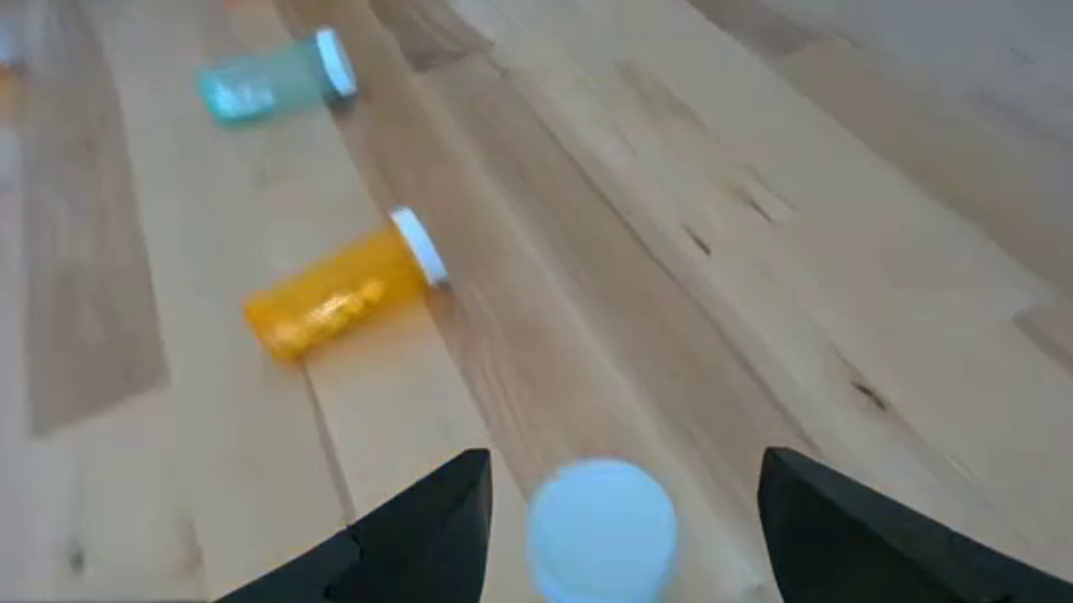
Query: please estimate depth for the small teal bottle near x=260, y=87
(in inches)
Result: 11.4 in
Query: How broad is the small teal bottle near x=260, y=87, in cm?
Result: 2.6 cm
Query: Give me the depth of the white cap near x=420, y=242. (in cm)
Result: 21.4 cm
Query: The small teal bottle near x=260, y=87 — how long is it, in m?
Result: 0.066 m
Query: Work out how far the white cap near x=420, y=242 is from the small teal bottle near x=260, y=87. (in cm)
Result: 14.4 cm
